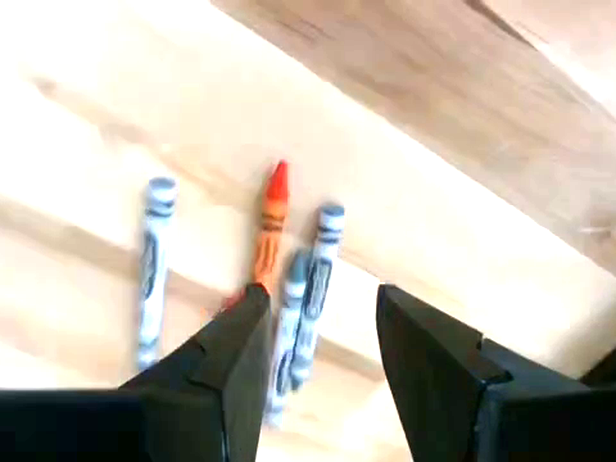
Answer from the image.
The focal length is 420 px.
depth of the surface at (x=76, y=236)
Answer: roughly 14.6 cm
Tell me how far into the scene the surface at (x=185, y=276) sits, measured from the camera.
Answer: roughly 15.9 cm
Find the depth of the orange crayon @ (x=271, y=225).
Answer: roughly 14.8 cm
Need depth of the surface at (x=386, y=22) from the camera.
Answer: roughly 12.6 cm
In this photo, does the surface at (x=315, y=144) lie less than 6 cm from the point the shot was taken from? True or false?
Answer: false
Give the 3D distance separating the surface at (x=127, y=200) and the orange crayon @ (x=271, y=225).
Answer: roughly 5.1 cm
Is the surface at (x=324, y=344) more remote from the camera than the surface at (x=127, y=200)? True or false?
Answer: true
